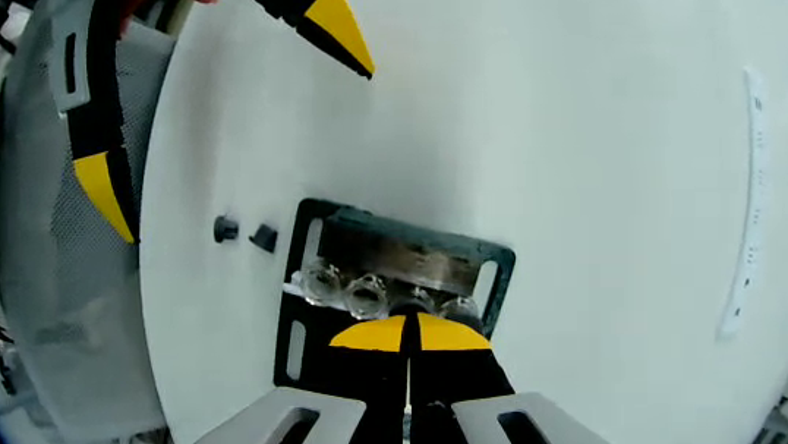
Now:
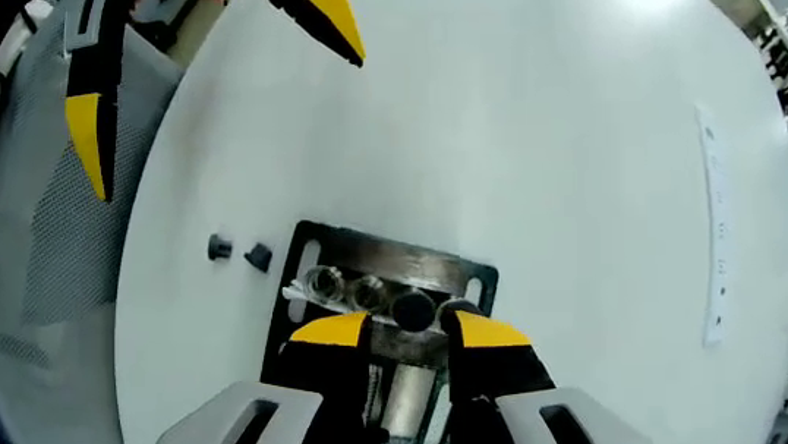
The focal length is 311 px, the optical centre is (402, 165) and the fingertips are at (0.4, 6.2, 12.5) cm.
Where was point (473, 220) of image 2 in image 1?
[491, 197]
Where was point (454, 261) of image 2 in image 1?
[462, 256]
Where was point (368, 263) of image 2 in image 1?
[370, 259]
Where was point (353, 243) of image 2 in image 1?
[356, 234]
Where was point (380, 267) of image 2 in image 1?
[382, 265]
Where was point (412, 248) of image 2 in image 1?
[419, 239]
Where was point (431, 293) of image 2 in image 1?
[436, 291]
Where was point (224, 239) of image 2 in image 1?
[230, 220]
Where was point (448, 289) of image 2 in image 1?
[453, 288]
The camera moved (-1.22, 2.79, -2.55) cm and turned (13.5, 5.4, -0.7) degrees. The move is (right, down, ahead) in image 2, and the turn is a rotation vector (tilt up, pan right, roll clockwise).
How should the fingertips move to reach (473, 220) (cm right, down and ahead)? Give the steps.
Same point in image 1: (491, 197)
Lens distortion: small
Without the rotation = (491, 197) rotated by (-13.5, -5.4, 0.7) degrees = (463, 274)
Parallax in y = 274 - 220 = 54 px
Pixels from centre = 274 - 165 = 109 px
Depth = (focal length * move down - pixels from centre * move ahead) / parallax = (311 * 2.79 - 109 * (-2.55)) / 54 = (867.69 - (-277.95)) / 54 = 1145.64 / 54 = 21.2 cm
Right of the camera = (x - centre x) * depth / focal length = (473 - 402) * 21.2 / 311 = 4.8 cm
Down from the camera = (y - centre y) * depth / focal length = (220 - 165) * 21.2 / 311 = 3.7 cm
From the fingertips = (right, down, depth) - fingertips = (4.8, 3.7, 21.2) - (0.4, 6.2, 12.5) = (4.4, -2.5, 8.7) cm
Between the fingers? no
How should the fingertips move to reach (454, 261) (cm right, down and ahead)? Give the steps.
Same point in image 1: (462, 256)
Lens distortion: small
Without the rotation = (462, 256) rotated by (-13.5, -5.4, 0.7) degrees = (435, 342)
Parallax in y = 342 - 261 = 81 px
Pixels from centre = 342 - 165 = 177 px
Depth = (focal length * move down - pixels from centre * move ahead) / parallax = (311 * 2.79 - 177 * (-2.55)) / 81 = (867.69 - (-451.35)) / 81 = 1319.04 / 81 = 16.3 cm
Right of the camera: about 2.8 cm
Down from the camera: about 5.2 cm
From the fingertips = (right, down, depth) - fingertips = (2.8, 5.2, 16.3) - (0.4, 6.2, 12.5) = (2.4, -1.0, 3.8) cm
Between the fingers? no
